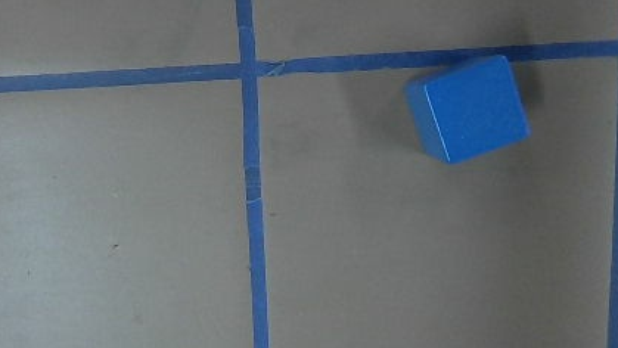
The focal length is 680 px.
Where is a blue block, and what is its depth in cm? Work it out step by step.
Pixel: (466, 108)
Opposite edges: (416, 127), (518, 93)
Size in the image = sqrt((518 - 416)^2 + (127 - 93)^2) = 108 px
Real size ≈ 6.3 cm
Distance = focal length * real size / size in the image = 680 * 6.3 / 108 = 39.7 cm
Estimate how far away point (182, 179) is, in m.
0.445
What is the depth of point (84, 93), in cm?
43.7
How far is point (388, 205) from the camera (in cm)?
44.6
